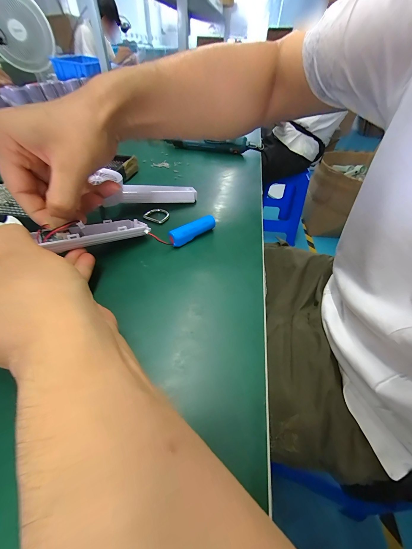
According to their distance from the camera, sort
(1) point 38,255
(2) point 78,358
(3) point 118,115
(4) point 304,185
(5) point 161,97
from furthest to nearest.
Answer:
(4) point 304,185 → (5) point 161,97 → (3) point 118,115 → (1) point 38,255 → (2) point 78,358

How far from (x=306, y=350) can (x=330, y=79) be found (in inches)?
13.25

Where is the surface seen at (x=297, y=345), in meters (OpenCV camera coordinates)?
(0.141, 0.109, 0.333)

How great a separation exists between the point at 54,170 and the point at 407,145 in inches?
12.28

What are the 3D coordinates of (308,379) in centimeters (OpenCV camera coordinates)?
(14.1, 14.4, 29.8)

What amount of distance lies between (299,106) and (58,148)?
29.6 centimetres

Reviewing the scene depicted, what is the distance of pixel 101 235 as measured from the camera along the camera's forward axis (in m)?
0.225

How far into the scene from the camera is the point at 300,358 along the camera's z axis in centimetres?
32.0

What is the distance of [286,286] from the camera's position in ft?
1.376

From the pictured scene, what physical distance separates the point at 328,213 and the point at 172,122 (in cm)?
158.0

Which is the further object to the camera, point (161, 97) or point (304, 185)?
point (304, 185)

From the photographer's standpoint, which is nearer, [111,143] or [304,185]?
[111,143]

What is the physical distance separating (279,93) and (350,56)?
3.55 inches

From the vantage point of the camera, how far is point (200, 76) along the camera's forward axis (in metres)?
0.241

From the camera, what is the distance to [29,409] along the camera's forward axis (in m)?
0.082

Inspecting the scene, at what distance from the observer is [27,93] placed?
2.573ft

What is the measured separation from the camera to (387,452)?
24.9 cm

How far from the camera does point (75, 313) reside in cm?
11.4

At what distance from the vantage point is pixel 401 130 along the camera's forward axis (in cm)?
19.7

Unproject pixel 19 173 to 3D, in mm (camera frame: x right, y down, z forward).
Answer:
(-158, -85, 183)

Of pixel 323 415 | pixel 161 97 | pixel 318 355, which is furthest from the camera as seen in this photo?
pixel 318 355

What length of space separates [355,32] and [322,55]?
33mm

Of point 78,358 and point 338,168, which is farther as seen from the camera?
point 338,168
